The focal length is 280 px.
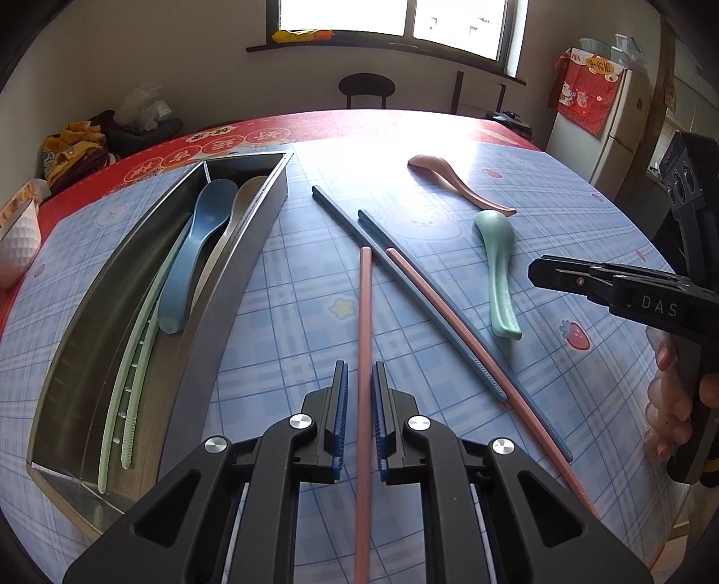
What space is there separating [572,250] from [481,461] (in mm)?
260

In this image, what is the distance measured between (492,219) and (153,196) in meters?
0.361

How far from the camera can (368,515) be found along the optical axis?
8.9cm

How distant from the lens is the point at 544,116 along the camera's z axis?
4.203 feet

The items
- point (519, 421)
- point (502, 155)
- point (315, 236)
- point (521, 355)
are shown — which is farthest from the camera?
point (502, 155)

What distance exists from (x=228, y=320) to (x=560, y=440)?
0.190 m

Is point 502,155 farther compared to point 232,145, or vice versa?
point 502,155

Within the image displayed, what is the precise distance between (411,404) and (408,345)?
5.5cm

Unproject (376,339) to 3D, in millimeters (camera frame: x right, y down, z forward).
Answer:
(10, 21, 146)

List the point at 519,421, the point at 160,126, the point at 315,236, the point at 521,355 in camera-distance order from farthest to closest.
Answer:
1. the point at 160,126
2. the point at 315,236
3. the point at 521,355
4. the point at 519,421

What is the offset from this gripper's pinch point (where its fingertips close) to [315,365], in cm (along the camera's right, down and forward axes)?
(-2.1, -0.2, 0.4)

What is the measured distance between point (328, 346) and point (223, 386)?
0.193ft

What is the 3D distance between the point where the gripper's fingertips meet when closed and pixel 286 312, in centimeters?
5.4

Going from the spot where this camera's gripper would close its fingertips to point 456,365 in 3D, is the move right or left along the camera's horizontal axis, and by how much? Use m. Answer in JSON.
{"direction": "right", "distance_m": 0.053}

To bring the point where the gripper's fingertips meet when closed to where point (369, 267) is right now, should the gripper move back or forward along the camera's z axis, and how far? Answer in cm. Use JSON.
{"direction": "forward", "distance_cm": 4.4}

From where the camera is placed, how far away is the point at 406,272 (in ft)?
0.565

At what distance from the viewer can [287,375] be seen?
0.130m

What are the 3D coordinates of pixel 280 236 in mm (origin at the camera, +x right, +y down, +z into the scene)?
(-57, -47, 198)

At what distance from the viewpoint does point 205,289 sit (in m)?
0.110

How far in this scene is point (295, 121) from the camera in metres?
0.419

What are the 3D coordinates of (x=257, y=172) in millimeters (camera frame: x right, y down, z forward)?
(-90, -114, 219)

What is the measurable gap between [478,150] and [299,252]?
14.47 inches

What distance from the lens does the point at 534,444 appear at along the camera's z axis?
0.107 meters

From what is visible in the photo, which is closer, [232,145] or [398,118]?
[232,145]

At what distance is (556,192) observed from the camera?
1.020ft

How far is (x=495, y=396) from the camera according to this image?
125mm

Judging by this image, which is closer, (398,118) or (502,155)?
(502,155)
